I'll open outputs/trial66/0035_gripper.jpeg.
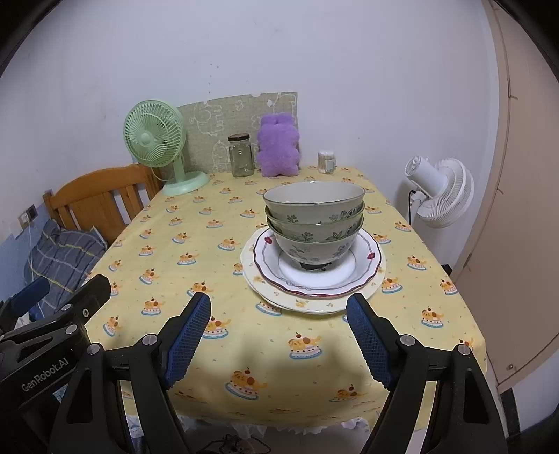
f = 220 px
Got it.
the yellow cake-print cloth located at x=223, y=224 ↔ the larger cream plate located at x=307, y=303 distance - 0.296 m
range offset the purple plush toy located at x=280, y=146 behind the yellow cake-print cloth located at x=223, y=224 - 0.162 m
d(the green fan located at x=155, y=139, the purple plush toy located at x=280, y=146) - 0.374 m
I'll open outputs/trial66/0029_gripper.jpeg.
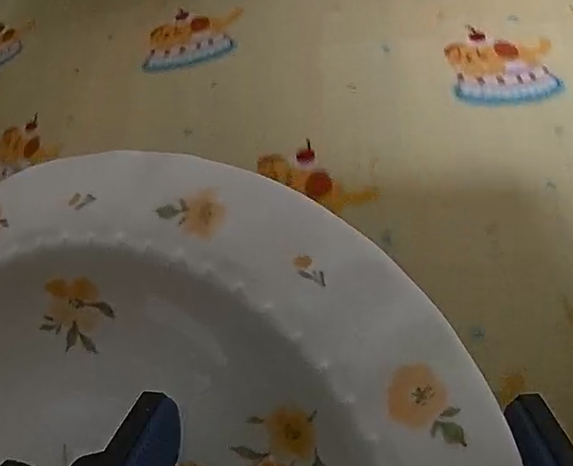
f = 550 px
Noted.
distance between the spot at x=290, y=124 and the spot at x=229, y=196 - 0.056 m
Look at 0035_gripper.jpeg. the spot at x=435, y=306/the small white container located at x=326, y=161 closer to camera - the spot at x=435, y=306
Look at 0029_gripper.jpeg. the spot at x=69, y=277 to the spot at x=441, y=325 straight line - 0.091 m
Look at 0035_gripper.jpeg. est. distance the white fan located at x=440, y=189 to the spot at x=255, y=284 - 0.726 m
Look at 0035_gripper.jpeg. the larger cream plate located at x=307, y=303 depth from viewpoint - 0.233 m
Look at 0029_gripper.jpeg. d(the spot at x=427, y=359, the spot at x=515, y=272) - 0.052 m
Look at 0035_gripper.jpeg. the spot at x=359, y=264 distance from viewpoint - 0.287 m
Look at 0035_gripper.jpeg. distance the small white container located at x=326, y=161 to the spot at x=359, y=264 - 0.476 m
